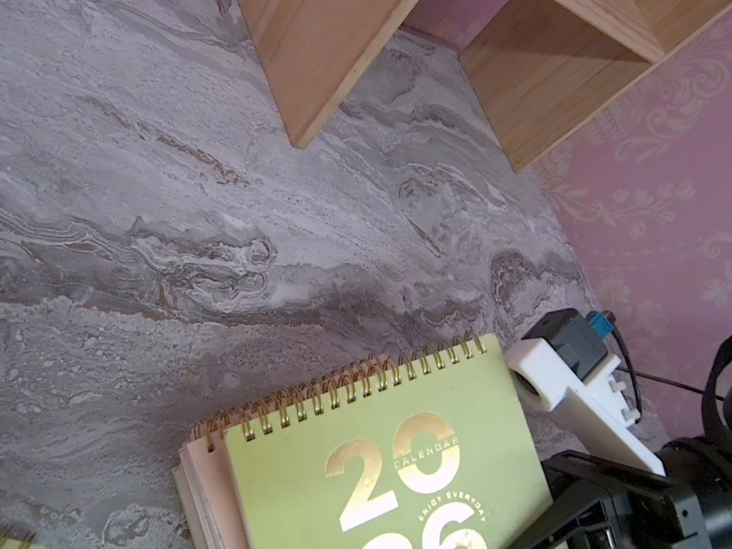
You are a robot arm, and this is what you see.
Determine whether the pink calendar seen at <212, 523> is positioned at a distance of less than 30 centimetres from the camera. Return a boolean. true
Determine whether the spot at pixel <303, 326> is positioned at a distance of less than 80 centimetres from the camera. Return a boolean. true
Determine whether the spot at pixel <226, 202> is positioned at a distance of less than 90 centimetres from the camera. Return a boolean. true
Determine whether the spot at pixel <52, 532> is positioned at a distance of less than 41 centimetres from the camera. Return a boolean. true
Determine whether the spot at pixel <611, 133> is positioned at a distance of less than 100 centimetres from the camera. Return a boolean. true
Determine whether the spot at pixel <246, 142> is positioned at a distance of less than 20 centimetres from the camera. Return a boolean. false
